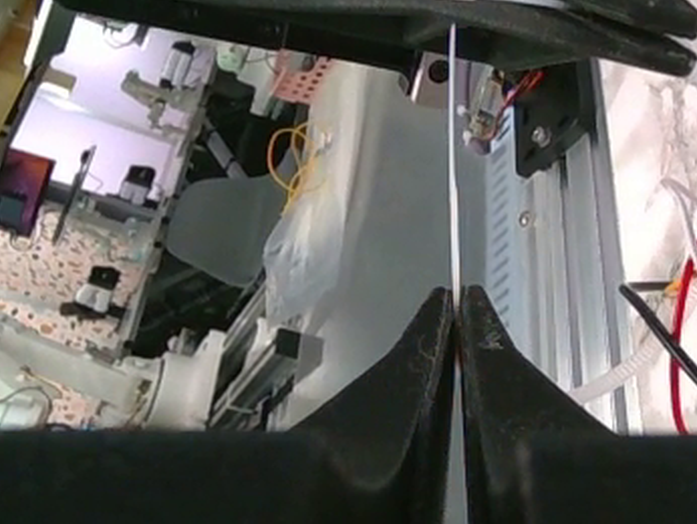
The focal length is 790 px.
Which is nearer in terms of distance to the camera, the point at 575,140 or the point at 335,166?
the point at 575,140

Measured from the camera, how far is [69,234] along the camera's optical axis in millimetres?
3735

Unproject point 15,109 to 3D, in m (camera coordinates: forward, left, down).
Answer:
(3.946, 1.551, -0.723)

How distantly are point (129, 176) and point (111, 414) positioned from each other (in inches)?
109.96

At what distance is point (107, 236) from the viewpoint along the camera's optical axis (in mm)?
3683

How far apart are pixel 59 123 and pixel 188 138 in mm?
590

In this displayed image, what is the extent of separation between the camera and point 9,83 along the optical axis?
14.137ft

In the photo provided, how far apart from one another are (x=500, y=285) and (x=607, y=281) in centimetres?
10.9

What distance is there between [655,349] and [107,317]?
371.7cm

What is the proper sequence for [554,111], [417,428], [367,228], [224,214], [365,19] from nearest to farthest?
[417,428] < [365,19] < [554,111] < [367,228] < [224,214]

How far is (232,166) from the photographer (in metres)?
3.793

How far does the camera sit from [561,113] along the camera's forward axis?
1.479 ft

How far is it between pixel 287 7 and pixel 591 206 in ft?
0.990

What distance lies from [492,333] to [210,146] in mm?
3827

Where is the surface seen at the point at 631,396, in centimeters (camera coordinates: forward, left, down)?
(33.4, -12.3, 5.9)

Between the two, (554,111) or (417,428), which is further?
(554,111)

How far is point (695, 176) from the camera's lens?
33.4 cm

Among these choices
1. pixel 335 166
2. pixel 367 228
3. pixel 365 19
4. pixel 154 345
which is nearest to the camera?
pixel 365 19

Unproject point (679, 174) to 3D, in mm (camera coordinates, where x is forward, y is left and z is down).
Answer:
(346, -152, -40)

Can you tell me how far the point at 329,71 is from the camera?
39.48 inches

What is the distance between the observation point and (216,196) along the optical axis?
241.4 cm

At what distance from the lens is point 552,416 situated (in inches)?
3.32

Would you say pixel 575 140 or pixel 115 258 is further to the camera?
pixel 115 258
